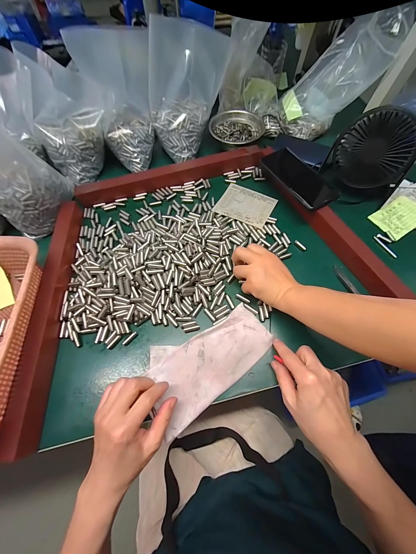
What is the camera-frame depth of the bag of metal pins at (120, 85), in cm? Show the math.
Edge pixels: (122, 26), (131, 172)
True span across the line of sight ≈ 29.4 cm
Apparent span = √((131 − 122)² + (172 − 26)²) = 146 px
Focal length ≈ 220 px
Distance = focal length × true span / apparent span = 220 × 29.4 / 146 = 44.3 cm
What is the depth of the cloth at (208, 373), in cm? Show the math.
Edge pixels: (165, 438), (272, 337)
True span across the line of sight ≈ 21.5 cm
Apparent span = √((272 − 165)² + (438 − 337)²) = 147 px
Distance = focal length × true span / apparent span = 220 × 21.5 / 147 = 32.2 cm
